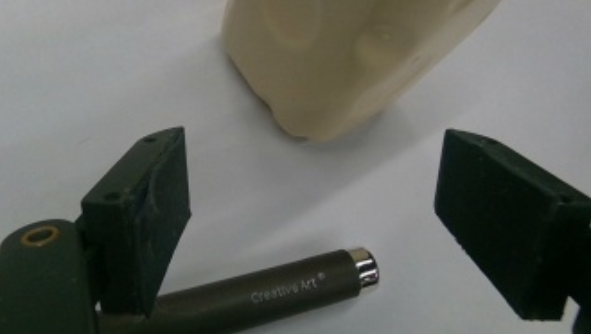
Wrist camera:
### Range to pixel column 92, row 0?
About 7.2 in

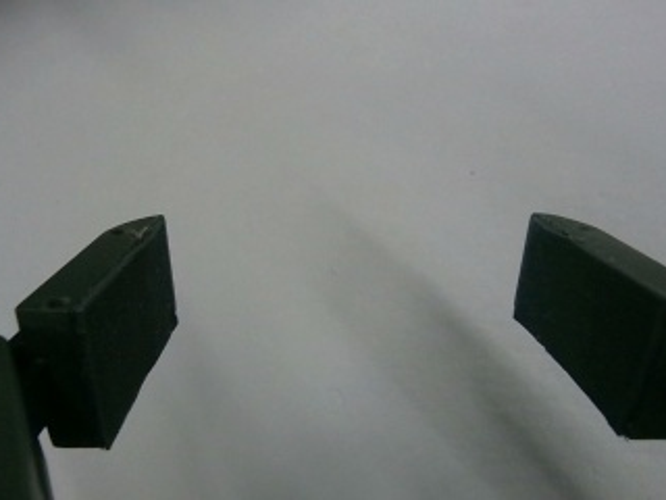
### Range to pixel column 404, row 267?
About 5.9 in

